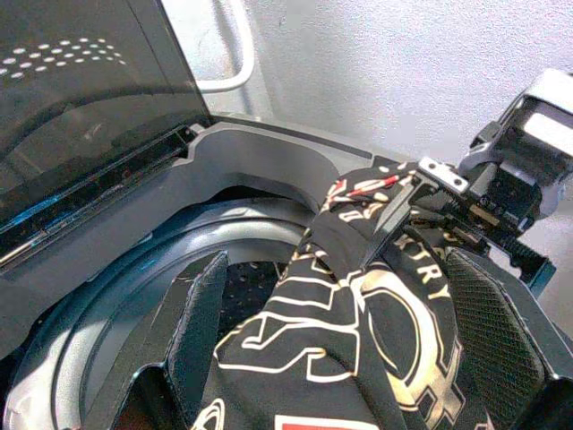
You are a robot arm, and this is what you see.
What depth would a depth sensor at the camera report for point <343, 358>?
(a) 10.0 cm (b) 20.7 cm
=> b
Is point <226, 19> more in the foreground than point <515, 368>?
(a) Yes (b) No
=> b
Does the gap between the lens and point <238, 379> exceed 30 cm?
(a) Yes (b) No
=> b
Point <21, 313> — depth?
(a) 37.4 cm (b) 24.0 cm (c) 15.4 cm (d) 58.4 cm
=> a
10 cm — is point <513, 193> closer than that to the camera?
(a) Yes (b) No
=> b
Straight-line distance, point <343, 358> to point <21, 313>?
(a) 34.9 cm (b) 75.0 cm (c) 51.2 cm (d) 23.8 cm
=> a
